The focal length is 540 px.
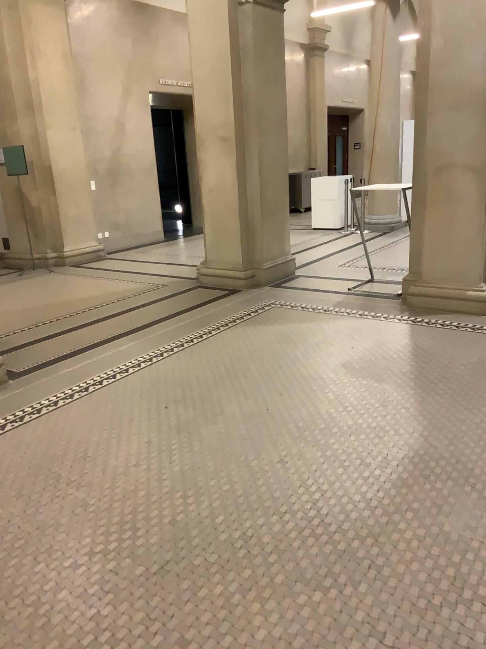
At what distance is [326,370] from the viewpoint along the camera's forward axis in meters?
3.81

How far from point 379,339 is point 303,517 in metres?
2.32

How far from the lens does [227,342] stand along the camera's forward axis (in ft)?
14.7

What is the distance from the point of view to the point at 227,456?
280 centimetres

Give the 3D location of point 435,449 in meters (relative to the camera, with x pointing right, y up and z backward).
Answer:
(0.99, -0.67, -2.76)

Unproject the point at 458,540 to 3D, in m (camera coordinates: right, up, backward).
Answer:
(0.85, -0.87, -2.12)

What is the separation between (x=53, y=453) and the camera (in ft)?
9.62

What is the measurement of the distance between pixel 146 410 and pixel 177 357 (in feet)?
2.97

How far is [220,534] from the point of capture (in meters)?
2.22

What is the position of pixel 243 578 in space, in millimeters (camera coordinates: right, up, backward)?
(4, -958, -1991)

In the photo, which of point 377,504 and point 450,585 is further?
point 377,504

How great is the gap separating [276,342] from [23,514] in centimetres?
245

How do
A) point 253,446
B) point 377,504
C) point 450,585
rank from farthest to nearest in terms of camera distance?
1. point 253,446
2. point 377,504
3. point 450,585

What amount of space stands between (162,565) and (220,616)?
0.34m

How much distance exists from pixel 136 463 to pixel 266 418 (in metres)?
0.81

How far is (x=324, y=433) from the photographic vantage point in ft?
9.74

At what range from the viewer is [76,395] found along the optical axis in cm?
365

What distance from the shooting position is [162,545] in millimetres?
2188

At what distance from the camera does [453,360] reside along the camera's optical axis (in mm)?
3881

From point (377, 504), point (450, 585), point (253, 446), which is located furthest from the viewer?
point (253, 446)

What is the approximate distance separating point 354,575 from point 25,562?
1.28m
